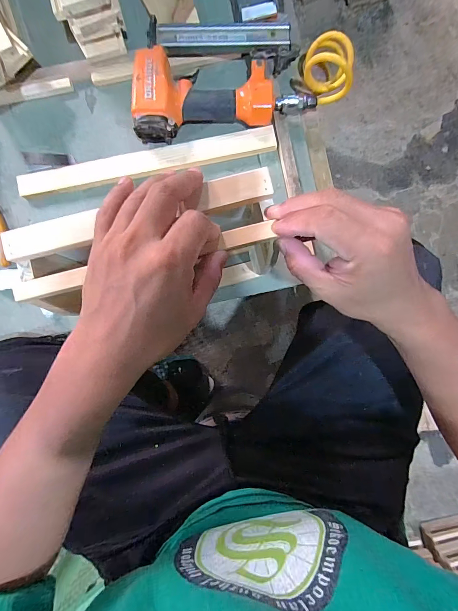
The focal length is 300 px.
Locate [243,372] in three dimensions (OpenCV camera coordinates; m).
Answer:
(0.043, 0.202, 0.915)

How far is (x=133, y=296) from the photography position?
0.195 m

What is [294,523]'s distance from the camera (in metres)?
0.302

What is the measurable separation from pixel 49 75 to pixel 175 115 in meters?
0.211

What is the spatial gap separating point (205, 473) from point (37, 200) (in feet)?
1.534

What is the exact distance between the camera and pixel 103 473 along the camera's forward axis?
1.299 feet

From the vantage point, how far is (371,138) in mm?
955

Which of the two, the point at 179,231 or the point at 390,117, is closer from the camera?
the point at 179,231

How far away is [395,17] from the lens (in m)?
0.987

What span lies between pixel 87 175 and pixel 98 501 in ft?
1.463

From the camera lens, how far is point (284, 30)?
435mm

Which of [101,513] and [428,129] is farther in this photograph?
[428,129]

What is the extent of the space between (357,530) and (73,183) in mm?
554

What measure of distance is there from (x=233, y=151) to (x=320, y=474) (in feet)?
1.522

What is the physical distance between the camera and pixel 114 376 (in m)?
0.208

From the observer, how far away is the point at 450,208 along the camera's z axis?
935 millimetres

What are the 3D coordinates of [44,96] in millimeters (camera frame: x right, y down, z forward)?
(-277, -314, 455)

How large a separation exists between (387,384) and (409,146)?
90.7 centimetres

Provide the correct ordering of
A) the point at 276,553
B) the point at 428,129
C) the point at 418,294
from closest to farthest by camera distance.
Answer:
the point at 418,294 < the point at 276,553 < the point at 428,129

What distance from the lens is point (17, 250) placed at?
25.4 centimetres

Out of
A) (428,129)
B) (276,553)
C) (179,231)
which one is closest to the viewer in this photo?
(179,231)

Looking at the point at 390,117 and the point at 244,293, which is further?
the point at 390,117

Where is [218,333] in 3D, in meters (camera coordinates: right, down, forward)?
(-0.033, 0.085, 0.930)
